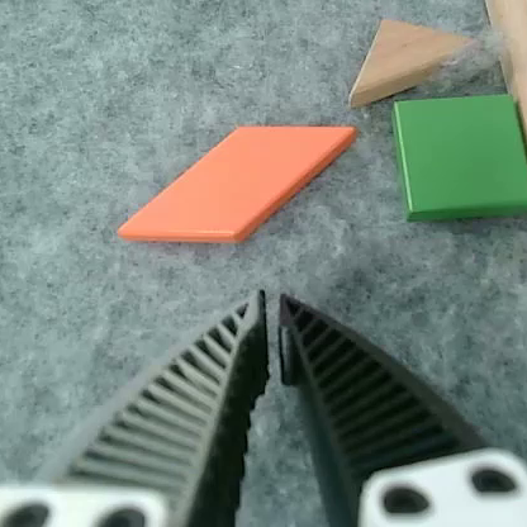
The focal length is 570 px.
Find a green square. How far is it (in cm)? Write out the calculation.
Position in the image: (461, 156)
Opposite edges: (459, 97), (470, 216)
Span in pixels = sqrt((470 - 459)^2 + (216 - 97)^2) = 120 px
Physical span: about 3.4 cm
Distance from the camera = focal length * physical span / span in pixels = 570 * 3.4 / 120 = 16.1 cm
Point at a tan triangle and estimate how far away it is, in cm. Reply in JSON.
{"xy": [404, 57], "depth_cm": 17.3}
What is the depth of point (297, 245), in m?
0.156
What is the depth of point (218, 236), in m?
0.150
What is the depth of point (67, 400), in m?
0.148
